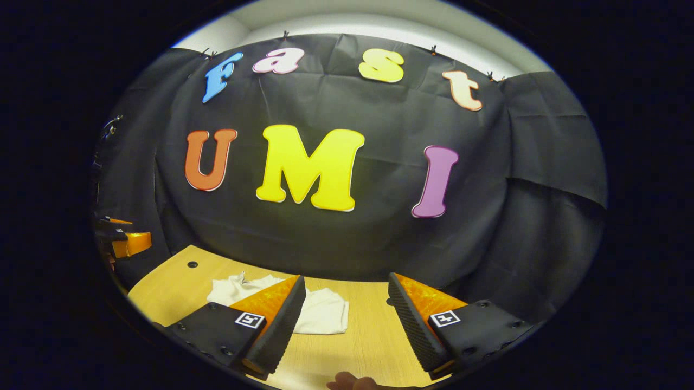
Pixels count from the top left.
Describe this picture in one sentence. A fisheye view shows two gripper fingers over a wooden table with a white cloth on it, in front of a black curtain with colorful letters.
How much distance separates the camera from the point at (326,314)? 0.46 m
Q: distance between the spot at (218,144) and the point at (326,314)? 0.83 m
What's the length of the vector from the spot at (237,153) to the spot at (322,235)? 0.49 m
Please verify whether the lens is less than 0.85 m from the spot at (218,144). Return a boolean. true
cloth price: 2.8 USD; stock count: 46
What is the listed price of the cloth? The listed price of the cloth is 2.8 USD.
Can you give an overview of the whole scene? A gripper with black and orange fingers reaches over a light wooden table where a crumpled white cloth lies. Behind the table hangs a black curtain decorated with large colorful letters that spell "Fast UMI". The view is round and dark at the edges, as if taken through a fisheye lens.
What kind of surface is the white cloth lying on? A light wooden table
